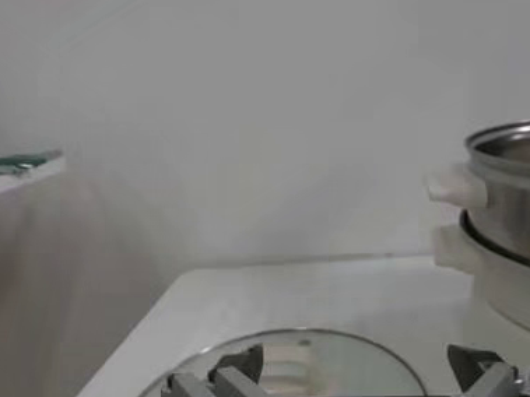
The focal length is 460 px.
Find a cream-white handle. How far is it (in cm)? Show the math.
Pixel: (455, 188)
Edges: (425, 186), (485, 186)
Size in pixels = 485 - 425 = 60 px
True size: about 4.8 cm
Distance = focal length * true size / size in pixels = 460 * 4.8 / 60 = 36.8 cm
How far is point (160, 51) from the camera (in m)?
0.666
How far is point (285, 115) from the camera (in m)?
0.687
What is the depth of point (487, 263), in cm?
37.0
